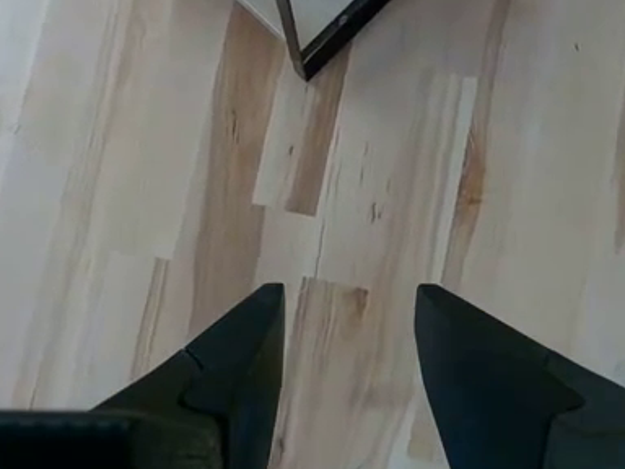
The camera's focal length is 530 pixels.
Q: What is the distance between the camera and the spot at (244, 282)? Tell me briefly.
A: It's roughly 351 millimetres from the lens.
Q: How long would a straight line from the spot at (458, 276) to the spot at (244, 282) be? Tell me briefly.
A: 139 millimetres or so.
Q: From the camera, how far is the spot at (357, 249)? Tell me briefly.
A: That's 347 millimetres.
